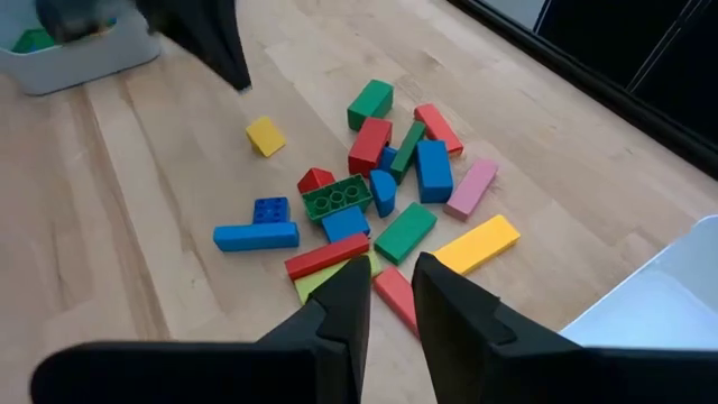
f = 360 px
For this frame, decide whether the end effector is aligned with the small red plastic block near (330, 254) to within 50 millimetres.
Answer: No
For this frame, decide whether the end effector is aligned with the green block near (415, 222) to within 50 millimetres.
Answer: No
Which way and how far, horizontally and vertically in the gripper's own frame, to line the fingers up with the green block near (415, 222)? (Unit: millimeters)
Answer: Right 41 millimetres, then down 84 millimetres
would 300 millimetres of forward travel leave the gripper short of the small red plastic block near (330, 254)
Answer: No
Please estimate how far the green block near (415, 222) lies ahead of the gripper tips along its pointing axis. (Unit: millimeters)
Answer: Roughly 223 millimetres
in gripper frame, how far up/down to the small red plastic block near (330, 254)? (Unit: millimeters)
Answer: Down 99 millimetres
